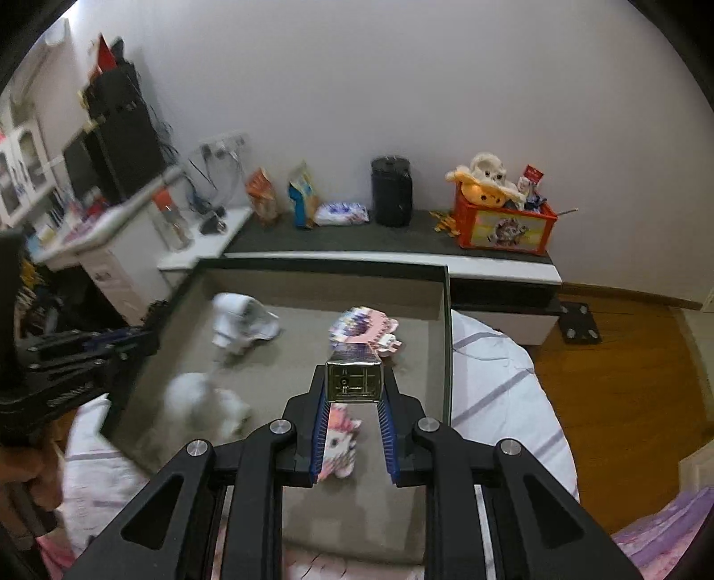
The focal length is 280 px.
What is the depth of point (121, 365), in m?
0.131
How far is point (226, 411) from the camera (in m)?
0.187
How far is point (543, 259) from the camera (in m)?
0.759
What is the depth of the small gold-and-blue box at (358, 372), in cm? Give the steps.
Actual size ≈ 2.1 cm
Edges: (326, 373), (382, 372)
Size in the image = √((382 − 326)² + (373 − 372)²) = 56 px
Distance = focal length × actual size ÷ size in the image = 280 × 2.1 ÷ 56 = 10.5 cm
